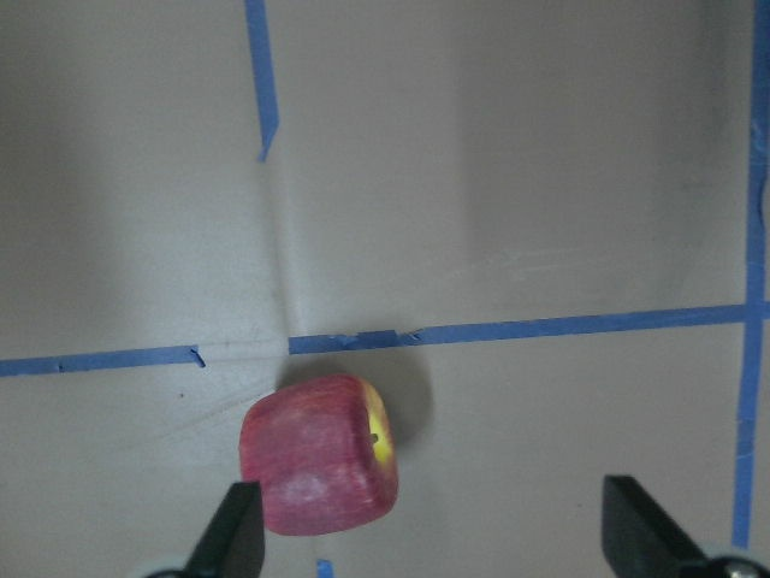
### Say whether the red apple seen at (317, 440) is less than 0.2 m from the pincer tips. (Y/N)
Y

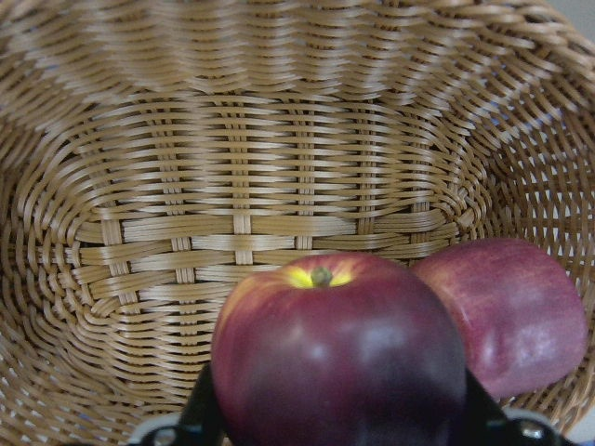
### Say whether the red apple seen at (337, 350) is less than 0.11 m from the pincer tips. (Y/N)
Y

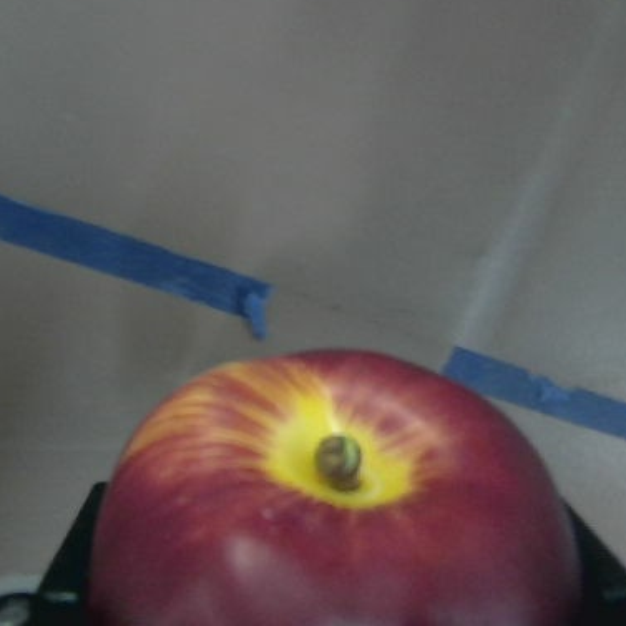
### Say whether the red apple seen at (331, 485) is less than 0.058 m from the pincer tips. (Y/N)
Y

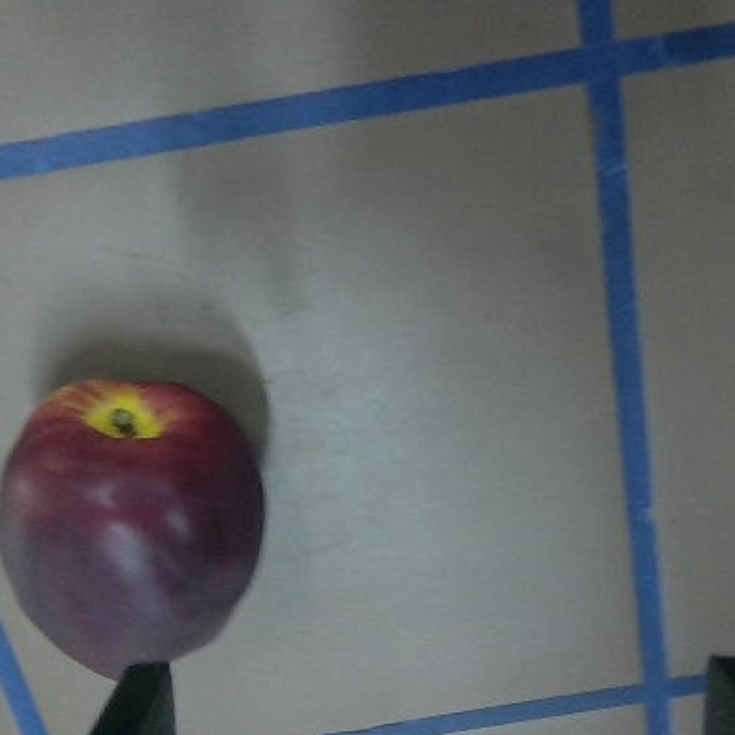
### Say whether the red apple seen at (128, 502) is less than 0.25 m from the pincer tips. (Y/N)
Y

